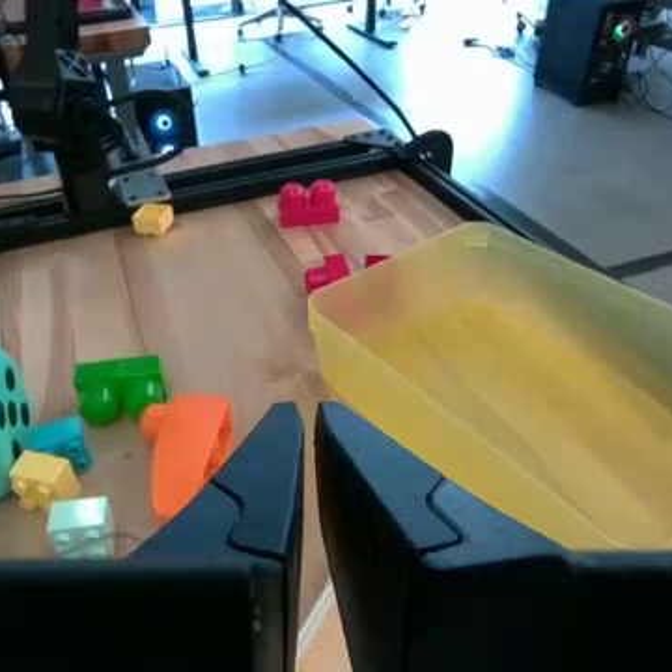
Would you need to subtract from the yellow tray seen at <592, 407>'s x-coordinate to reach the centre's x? yes
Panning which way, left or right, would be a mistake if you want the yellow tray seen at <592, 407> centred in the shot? left
